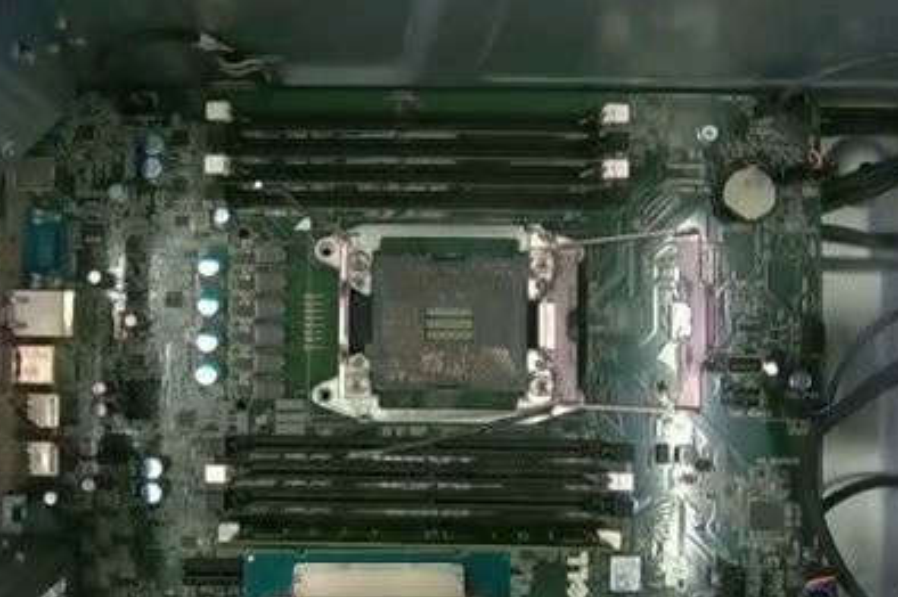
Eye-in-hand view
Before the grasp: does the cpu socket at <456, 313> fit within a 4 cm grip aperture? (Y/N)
N
